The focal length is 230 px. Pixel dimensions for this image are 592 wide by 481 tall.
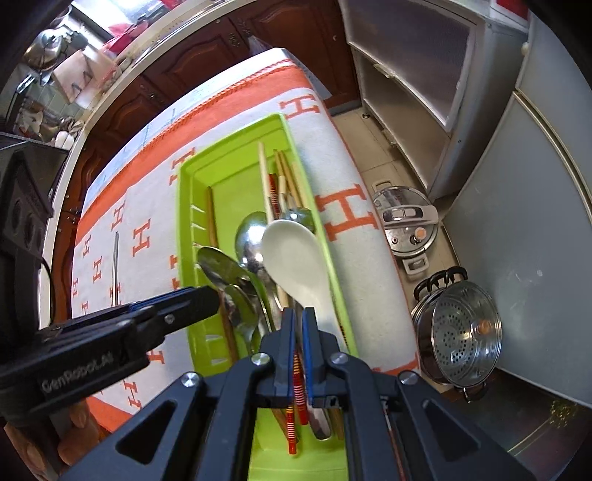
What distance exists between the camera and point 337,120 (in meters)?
0.971

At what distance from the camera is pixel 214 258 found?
169mm

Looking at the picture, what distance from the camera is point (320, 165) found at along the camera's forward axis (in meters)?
0.199

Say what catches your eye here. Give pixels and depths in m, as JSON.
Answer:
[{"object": "steel steamer pot", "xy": [459, 329], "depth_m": 0.494}, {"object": "serrated metal knife", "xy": [115, 266], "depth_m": 0.279}, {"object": "white ceramic spoon", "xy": [296, 259], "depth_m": 0.149}, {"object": "pressure cooker", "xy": [405, 226], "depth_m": 0.639}, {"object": "lime green tray", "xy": [192, 192], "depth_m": 0.206}]

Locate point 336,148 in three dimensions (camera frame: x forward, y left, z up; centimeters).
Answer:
(20.0, -3.8, 10.2)

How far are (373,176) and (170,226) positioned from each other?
2.700 feet

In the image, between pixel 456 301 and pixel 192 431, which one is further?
pixel 456 301

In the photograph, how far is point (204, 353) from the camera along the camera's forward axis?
15.4cm

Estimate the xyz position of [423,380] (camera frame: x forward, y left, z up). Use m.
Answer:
(0.063, -0.045, -0.045)

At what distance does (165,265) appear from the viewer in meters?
0.236

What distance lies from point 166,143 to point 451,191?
2.674 feet

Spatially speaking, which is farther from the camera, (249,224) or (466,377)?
(466,377)

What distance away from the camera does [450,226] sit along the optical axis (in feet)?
2.021

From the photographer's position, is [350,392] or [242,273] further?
[242,273]

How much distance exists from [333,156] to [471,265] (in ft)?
2.041

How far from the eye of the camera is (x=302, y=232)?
0.140 meters

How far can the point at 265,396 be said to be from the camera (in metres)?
0.067

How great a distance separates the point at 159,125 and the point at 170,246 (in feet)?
1.016
